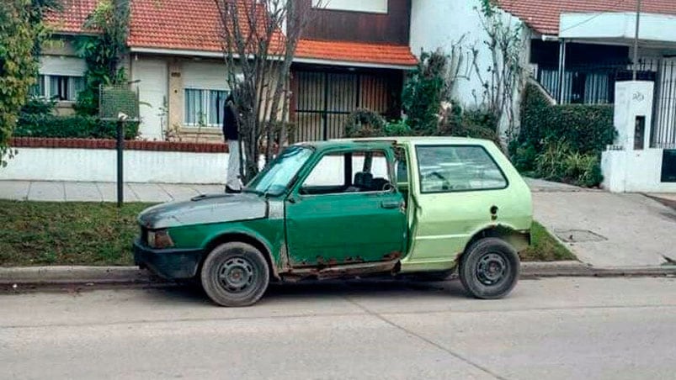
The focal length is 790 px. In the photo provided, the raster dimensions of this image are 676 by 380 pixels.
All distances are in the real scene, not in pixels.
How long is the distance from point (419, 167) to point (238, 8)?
157 inches

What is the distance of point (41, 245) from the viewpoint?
1010 centimetres

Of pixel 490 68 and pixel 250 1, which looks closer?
pixel 250 1

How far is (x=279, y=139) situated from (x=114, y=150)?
5599 mm

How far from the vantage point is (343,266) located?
8.54 m

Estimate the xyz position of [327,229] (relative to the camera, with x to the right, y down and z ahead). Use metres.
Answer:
(-0.11, 0.43, 8.39)

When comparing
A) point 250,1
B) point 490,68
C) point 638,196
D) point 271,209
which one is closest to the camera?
point 271,209

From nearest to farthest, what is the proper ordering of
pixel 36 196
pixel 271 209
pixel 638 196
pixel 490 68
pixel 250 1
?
pixel 271 209 → pixel 250 1 → pixel 36 196 → pixel 638 196 → pixel 490 68

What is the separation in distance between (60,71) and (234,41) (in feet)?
34.2

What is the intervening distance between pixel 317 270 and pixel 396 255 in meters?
0.88

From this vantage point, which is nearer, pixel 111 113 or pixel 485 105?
pixel 111 113

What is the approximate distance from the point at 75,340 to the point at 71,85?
14.4 meters

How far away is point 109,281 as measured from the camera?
9.52 m

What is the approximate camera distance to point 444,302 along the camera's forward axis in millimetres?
8781

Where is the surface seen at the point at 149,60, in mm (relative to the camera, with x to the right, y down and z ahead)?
(-4808, -3294, 20125)

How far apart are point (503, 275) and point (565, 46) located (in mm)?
12540

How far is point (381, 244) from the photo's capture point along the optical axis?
857 cm

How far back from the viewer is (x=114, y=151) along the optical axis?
1561cm

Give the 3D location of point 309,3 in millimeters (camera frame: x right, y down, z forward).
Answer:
(-444, -2890, 12234)

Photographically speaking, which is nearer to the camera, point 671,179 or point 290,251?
point 290,251

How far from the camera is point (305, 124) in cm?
2267

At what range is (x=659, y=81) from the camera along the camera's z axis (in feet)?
67.1

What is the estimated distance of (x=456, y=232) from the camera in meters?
8.79
